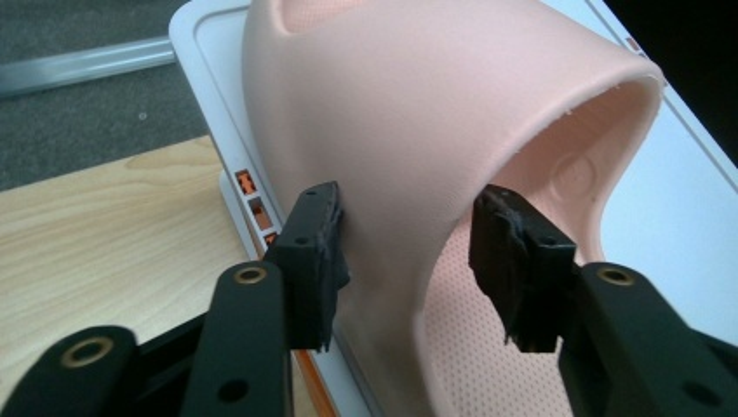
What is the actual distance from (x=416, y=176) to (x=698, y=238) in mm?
183

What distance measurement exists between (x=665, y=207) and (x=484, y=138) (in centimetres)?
16.4

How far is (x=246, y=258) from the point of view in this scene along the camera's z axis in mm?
296

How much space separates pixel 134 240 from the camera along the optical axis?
28.2cm

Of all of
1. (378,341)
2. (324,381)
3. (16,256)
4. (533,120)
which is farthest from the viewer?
(16,256)

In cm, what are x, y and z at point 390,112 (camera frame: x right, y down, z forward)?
(0.5, -2.3, 9.1)

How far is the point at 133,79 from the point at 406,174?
1.174 m

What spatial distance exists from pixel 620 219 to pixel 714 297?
5.6 cm

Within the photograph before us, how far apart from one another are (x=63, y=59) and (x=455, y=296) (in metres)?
1.252

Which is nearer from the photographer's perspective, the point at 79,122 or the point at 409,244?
the point at 409,244

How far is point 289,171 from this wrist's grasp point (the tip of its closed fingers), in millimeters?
38

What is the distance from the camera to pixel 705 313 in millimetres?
171

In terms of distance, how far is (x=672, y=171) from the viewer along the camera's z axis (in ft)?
0.641

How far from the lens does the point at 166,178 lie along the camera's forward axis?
303mm

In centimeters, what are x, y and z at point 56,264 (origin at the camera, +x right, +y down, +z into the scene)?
(-22.2, 4.0, 26.5)

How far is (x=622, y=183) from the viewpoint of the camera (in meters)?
0.184

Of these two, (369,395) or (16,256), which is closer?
(369,395)

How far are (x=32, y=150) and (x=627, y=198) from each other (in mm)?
1171

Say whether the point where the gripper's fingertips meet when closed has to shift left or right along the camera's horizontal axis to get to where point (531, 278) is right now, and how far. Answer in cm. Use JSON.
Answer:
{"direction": "right", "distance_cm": 2.3}

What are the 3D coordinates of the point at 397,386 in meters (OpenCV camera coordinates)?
(0.008, 0.048, 0.102)

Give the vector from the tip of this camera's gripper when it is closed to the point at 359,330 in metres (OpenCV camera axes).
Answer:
(-0.013, 0.036, 0.005)

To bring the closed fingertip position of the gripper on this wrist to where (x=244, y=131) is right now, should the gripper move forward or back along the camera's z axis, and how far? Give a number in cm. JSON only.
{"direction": "forward", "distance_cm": 3.6}

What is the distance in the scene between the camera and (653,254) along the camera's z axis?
0.573 ft

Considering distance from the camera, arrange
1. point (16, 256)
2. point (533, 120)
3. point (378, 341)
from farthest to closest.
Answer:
point (16, 256) > point (378, 341) > point (533, 120)

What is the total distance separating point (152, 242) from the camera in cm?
28.5

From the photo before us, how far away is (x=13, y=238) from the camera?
265 millimetres

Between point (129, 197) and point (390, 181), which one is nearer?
point (390, 181)
